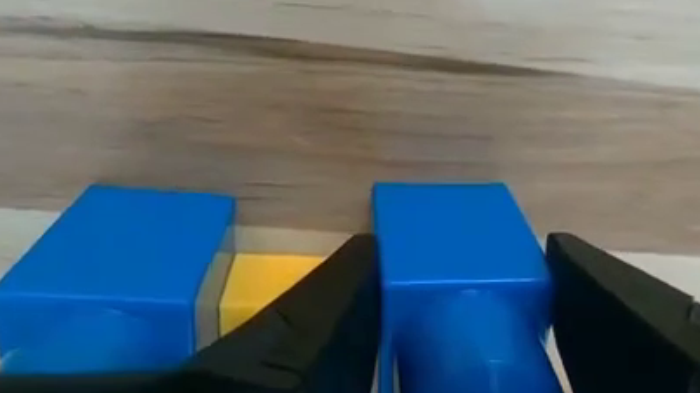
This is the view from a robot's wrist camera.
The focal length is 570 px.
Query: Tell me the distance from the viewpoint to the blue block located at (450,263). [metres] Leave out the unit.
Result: 0.101
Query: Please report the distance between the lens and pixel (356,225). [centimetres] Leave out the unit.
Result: 13.8
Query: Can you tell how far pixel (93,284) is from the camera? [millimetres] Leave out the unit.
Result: 100
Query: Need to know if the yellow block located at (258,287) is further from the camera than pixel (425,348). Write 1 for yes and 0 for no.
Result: 1
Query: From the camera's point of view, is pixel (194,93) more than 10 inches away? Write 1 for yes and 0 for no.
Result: 0
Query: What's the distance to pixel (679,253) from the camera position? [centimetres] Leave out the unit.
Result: 14.5
